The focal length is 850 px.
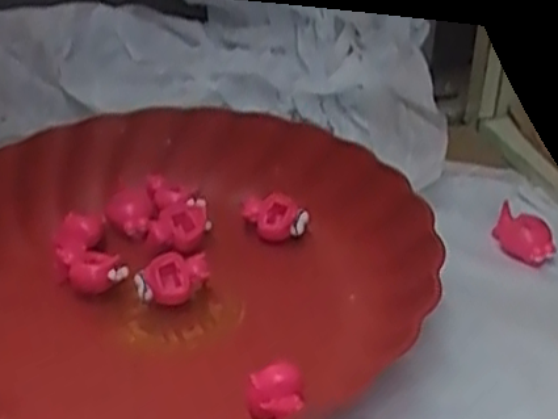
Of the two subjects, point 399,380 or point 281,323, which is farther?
point 281,323

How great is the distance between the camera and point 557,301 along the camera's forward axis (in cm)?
43.0

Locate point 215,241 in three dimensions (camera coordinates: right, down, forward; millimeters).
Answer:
(-34, 17, 456)

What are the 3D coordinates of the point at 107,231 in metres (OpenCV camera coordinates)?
(-0.091, 0.012, 0.447)

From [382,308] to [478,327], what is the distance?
47 mm

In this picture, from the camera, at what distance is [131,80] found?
51.3 centimetres

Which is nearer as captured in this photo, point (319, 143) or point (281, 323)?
point (281, 323)

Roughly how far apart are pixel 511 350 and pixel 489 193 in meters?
0.13

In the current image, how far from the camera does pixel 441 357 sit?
1.263ft

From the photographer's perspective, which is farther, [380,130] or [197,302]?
[380,130]

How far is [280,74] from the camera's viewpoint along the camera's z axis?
1.693 feet

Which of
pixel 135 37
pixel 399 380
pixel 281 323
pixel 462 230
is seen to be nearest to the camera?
pixel 399 380

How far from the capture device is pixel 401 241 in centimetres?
41.3

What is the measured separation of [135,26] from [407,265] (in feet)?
0.78

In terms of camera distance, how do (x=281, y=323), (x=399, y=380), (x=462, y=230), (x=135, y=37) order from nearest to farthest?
1. (x=399, y=380)
2. (x=281, y=323)
3. (x=462, y=230)
4. (x=135, y=37)

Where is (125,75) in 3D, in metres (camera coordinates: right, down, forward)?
(-0.094, -0.082, 0.514)

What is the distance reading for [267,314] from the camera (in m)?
0.41

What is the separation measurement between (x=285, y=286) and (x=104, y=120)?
0.14 metres

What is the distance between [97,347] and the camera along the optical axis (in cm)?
40.1

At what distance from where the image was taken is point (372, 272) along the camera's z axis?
0.42 metres

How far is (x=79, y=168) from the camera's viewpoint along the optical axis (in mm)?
471

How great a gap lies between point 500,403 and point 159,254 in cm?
17.6

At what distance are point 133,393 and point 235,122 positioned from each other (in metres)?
0.18
